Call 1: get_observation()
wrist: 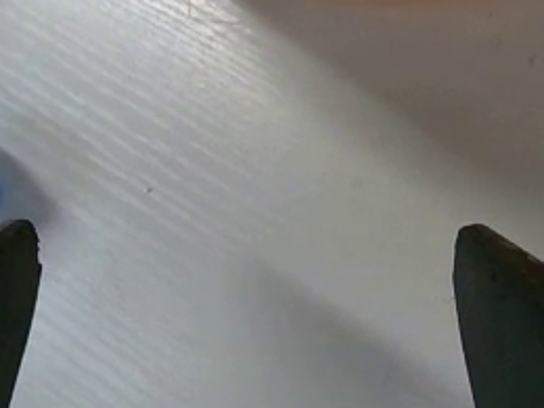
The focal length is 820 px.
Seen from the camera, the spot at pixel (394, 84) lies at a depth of 9.1 inches.
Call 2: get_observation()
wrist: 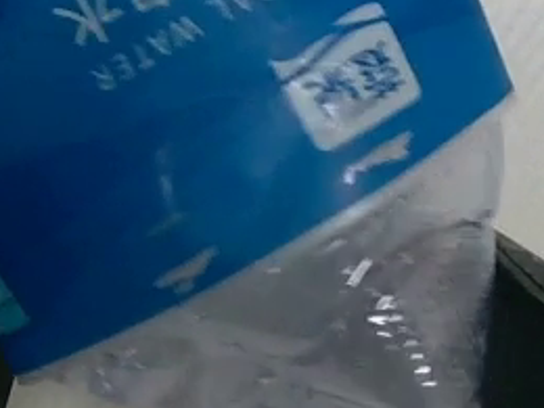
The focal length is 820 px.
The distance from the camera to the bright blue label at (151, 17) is 3.5 inches.
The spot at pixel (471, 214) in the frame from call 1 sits 9.1 inches from the camera.
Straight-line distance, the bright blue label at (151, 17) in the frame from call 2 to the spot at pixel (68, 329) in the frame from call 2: 1.5 inches.
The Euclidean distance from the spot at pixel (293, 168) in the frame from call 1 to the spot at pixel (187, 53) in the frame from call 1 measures 1.8 inches.
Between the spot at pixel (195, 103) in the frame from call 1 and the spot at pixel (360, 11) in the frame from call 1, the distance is 2.2 inches.
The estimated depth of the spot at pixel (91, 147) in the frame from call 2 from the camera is 3.6 inches.
